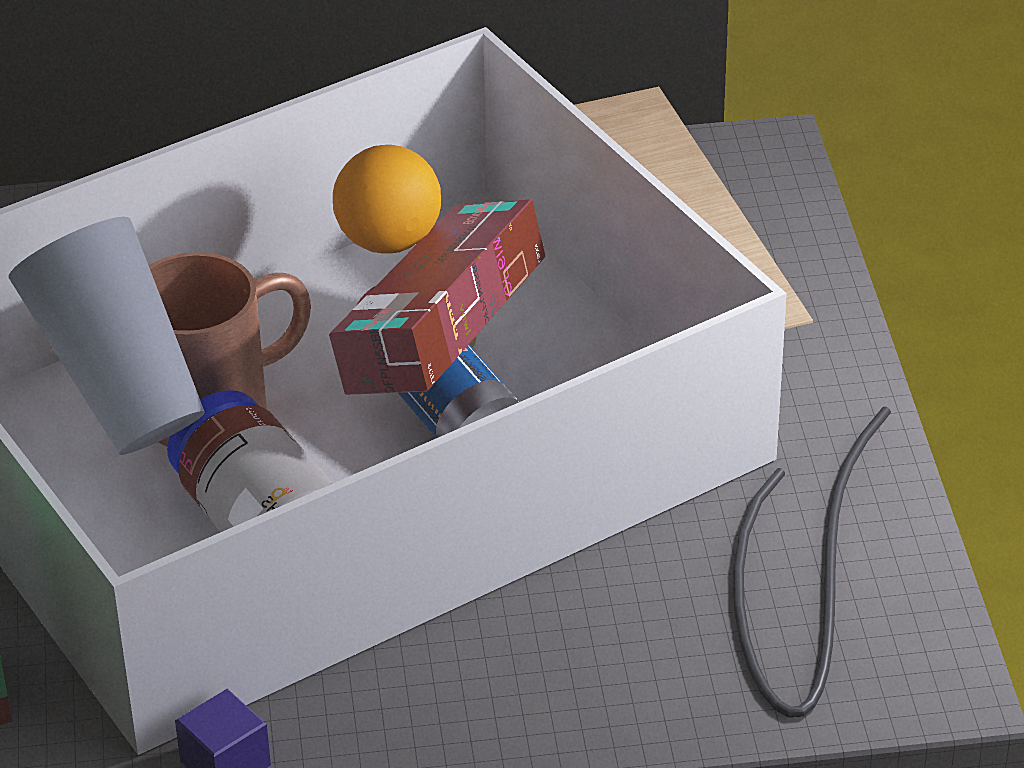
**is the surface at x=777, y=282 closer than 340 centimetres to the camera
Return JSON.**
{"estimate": true}

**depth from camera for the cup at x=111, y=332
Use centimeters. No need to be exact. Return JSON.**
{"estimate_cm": 156}

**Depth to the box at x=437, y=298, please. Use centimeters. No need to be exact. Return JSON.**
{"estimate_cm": 158}

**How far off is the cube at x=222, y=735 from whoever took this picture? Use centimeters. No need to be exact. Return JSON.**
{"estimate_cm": 148}

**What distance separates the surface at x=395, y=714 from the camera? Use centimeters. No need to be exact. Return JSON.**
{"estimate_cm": 153}

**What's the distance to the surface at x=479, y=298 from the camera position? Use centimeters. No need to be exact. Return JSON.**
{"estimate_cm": 163}

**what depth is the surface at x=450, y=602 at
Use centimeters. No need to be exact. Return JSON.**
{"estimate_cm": 158}

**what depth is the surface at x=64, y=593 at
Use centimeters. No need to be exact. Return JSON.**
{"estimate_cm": 151}

